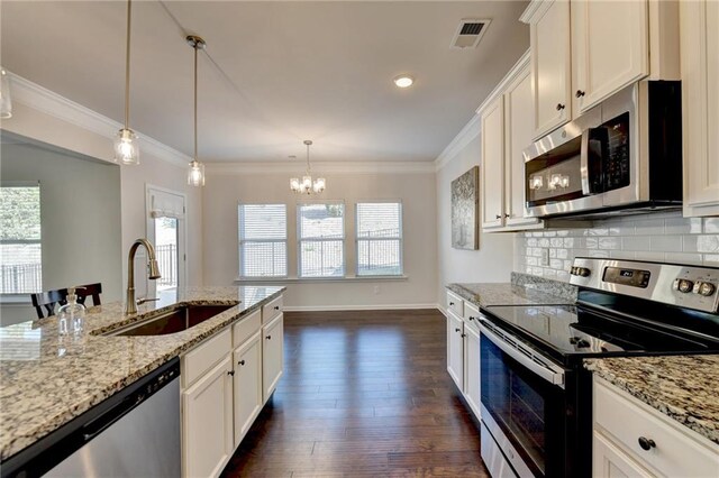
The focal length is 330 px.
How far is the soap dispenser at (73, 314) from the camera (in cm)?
149.4
